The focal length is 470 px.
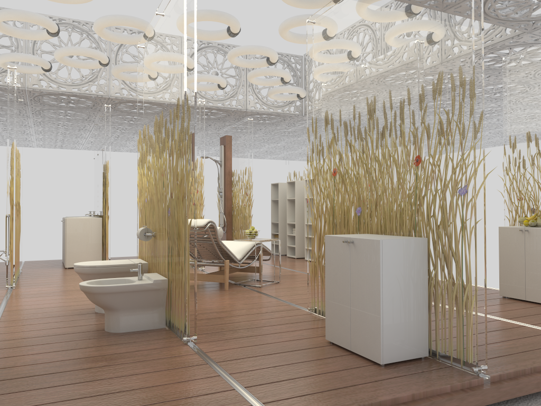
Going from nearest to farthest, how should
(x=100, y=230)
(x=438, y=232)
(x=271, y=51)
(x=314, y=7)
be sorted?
(x=438, y=232) → (x=314, y=7) → (x=271, y=51) → (x=100, y=230)

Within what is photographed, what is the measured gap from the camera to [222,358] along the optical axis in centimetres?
284

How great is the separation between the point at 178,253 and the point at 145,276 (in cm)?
64

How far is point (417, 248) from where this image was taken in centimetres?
280

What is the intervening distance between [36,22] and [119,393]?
4549 millimetres

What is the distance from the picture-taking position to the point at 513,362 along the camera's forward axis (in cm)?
276

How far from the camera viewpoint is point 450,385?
7.86 ft

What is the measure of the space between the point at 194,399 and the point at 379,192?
1.83 m

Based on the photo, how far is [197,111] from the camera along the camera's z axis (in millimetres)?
7175

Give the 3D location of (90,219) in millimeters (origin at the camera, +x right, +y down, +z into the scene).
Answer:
(-2891, 259, 7530)

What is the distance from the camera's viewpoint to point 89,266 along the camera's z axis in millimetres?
4034

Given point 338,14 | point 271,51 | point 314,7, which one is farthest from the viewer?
point 271,51

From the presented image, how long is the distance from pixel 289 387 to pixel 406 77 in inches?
79.4

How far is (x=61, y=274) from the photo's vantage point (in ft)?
22.1

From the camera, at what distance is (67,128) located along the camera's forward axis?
35.0 feet

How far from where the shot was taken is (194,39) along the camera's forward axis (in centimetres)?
321

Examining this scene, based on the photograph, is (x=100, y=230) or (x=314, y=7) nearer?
(x=314, y=7)

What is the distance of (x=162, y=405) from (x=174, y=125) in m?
1.98

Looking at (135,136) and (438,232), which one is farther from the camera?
(135,136)

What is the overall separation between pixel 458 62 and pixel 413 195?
0.83m

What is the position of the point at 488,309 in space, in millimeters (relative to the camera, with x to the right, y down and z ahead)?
(1974, 962, 4234)

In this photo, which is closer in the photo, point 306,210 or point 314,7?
point 314,7

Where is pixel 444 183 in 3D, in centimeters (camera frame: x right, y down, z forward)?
(101, -11, 273)
